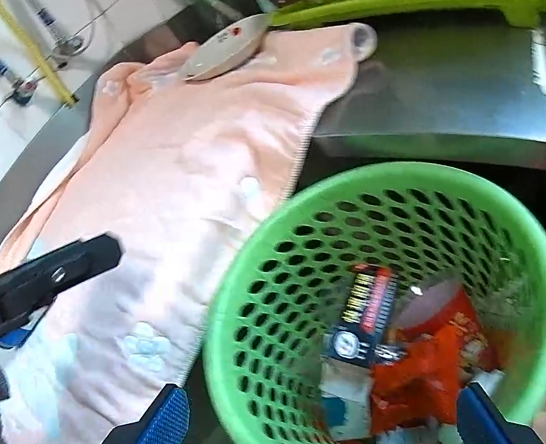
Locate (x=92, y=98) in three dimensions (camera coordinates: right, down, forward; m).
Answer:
(-0.391, -0.278, 0.718)

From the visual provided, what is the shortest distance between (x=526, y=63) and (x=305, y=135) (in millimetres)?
237

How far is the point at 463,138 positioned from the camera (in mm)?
269

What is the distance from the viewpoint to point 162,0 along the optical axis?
2.191 ft

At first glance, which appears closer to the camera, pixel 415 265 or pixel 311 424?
pixel 311 424

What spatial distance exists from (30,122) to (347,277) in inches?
27.11

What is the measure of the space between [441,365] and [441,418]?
4.5 cm

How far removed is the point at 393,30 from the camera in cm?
43.4

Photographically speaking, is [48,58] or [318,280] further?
[48,58]

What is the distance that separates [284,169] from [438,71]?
18.6cm

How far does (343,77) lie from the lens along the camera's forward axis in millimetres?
375

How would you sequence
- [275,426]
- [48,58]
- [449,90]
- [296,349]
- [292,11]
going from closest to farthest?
[275,426] < [449,90] < [296,349] < [292,11] < [48,58]

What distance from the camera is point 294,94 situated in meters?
0.381

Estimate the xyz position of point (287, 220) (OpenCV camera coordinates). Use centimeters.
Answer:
(1.3, -0.1, 34.5)

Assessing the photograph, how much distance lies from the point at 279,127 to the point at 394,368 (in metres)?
0.254

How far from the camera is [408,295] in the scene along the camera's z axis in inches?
14.70

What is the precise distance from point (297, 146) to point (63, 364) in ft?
1.034

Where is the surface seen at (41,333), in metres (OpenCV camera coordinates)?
(-0.286, 0.119, 0.379)

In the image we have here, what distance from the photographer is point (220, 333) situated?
29.0 centimetres

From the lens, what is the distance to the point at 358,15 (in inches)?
17.22

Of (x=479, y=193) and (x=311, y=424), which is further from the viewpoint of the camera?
(x=311, y=424)

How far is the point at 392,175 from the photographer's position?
1.037 ft

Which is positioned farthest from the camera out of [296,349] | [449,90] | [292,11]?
[292,11]
